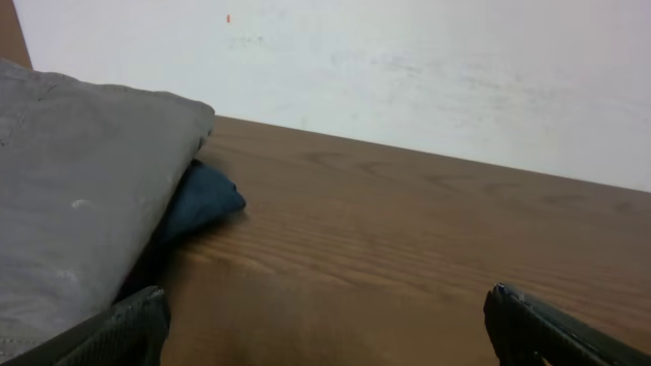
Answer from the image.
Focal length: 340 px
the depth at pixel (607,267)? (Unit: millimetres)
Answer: 408 mm
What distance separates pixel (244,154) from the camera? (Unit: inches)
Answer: 20.0 in
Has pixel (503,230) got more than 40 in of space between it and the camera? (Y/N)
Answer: N
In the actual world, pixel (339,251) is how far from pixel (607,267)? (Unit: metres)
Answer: 0.340 m
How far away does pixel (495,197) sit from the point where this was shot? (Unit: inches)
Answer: 20.2 in
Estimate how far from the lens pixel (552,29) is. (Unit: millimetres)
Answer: 503 mm
